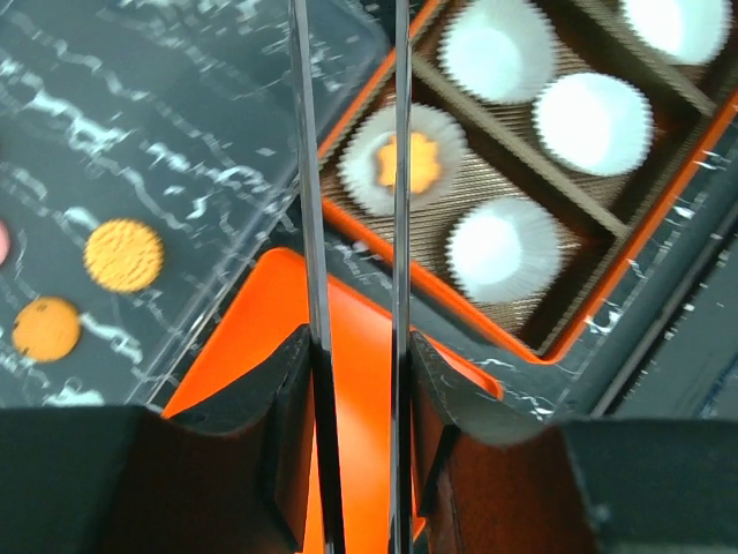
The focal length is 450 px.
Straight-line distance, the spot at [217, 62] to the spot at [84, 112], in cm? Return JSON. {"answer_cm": 9.6}
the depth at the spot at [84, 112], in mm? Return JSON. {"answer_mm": 303}
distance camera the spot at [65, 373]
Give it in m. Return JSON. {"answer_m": 0.309}
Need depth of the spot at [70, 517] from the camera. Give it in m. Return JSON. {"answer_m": 0.030}
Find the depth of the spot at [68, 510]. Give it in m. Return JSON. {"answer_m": 0.030}
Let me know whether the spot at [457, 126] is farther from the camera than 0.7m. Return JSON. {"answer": false}
